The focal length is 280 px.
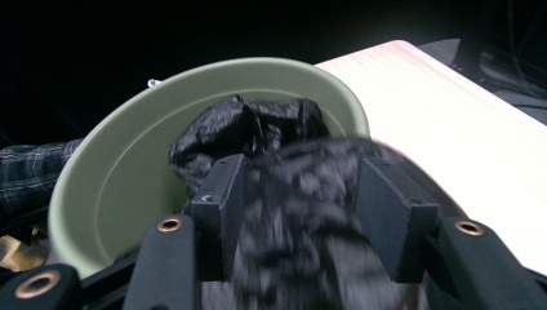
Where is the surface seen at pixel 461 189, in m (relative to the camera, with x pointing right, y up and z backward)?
(0.237, -0.043, -0.350)

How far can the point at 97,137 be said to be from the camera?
23.0cm

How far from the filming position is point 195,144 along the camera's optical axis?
0.772 ft

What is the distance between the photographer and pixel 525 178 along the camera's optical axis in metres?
0.346

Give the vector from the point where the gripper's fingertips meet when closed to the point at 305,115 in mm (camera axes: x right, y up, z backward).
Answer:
(19, 40, -131)

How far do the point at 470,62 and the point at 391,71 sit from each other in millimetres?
1253

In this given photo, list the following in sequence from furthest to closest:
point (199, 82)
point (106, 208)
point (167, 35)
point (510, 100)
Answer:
point (510, 100), point (167, 35), point (199, 82), point (106, 208)

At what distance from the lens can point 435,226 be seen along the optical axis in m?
0.068

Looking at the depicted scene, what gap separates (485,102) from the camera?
1.471ft

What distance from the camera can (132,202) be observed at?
0.814 feet

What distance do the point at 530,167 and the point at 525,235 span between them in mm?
106

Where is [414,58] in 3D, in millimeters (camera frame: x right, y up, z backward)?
(290, 196, -570)

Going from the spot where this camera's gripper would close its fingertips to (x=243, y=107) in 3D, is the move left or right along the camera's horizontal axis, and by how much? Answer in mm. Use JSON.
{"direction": "left", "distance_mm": 35}

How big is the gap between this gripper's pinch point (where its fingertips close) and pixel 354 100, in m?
0.107

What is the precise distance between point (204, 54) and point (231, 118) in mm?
1033

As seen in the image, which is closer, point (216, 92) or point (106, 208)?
point (106, 208)

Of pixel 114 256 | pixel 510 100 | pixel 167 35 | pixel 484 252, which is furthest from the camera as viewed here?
pixel 510 100

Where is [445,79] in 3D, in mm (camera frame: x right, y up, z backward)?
(314, 137, -507)

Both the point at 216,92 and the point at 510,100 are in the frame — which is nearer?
the point at 216,92

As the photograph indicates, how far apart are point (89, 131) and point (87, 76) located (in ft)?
0.917

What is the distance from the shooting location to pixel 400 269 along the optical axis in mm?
73

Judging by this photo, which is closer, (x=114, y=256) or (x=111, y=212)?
(x=114, y=256)

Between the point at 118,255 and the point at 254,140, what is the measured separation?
13.8cm

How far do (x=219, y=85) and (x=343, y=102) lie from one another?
0.135 m

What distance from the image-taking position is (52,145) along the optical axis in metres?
0.450

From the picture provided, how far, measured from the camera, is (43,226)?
502 mm

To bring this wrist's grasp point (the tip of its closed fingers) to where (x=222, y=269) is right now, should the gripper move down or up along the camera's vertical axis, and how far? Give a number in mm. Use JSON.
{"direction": "down", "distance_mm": 23}
